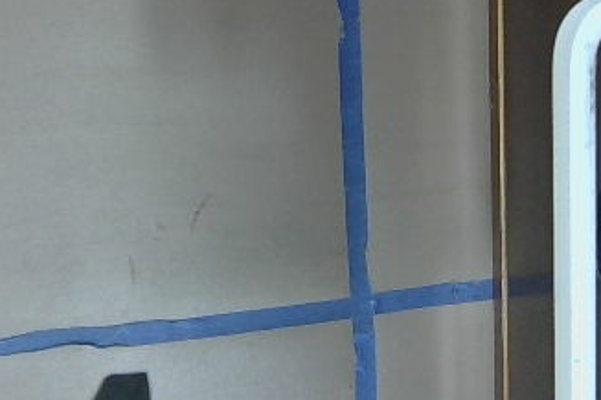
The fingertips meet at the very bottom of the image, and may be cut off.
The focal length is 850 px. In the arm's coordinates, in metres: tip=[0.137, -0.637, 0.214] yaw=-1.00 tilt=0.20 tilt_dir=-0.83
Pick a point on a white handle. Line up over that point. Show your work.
White handle: at (594, 15)
Where the gripper would land: (275, 175)
Offset right in the picture ≈ 0.068 m
Offset up in the picture ≈ 0.069 m
Picture right, in the arm's axes = (cos(yaw), sin(yaw)) = (cos(-1.00), sin(-1.00)) = (0.540, -0.841)
Picture up, in the arm's axes = (-sin(yaw), cos(yaw)) = (0.841, 0.540)
Move = offset right × picture right + offset up × picture up = 0.068 × (0.540, -0.841) + 0.069 × (0.841, 0.540) = (0.095, -0.020) m
Goal = tip + move = (0.137, -0.637) + (0.095, -0.020) = (0.232, -0.657) m
Distance to move = √(0.095² + (-0.020)²) = 0.097 m
Lined up already (within 0.02 m)? 0.097 ≥ 0.02, so no
